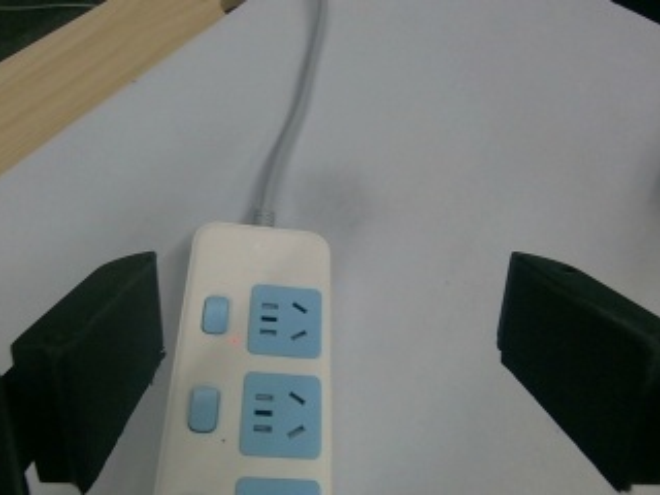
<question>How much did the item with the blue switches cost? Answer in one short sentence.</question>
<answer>I can't tell its price from the photo.</answer>
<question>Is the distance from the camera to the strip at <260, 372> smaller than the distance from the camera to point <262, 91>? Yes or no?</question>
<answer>yes</answer>
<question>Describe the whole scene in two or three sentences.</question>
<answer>A white power strip with light blue sockets and switches lies on a pale, smooth surface, with its grey cord running up out of view. A light tan, wood-look strip crosses the upper left corner. Two dark gripper fingers reach in from the left and right sides.</answer>
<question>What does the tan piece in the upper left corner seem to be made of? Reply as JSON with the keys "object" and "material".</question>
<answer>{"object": "tan piece in the upper left corner", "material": "wood or a wood-look material"}</answer>
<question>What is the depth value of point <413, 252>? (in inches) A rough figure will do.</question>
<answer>11 in</answer>
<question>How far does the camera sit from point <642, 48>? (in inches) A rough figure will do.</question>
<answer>17 in</answer>
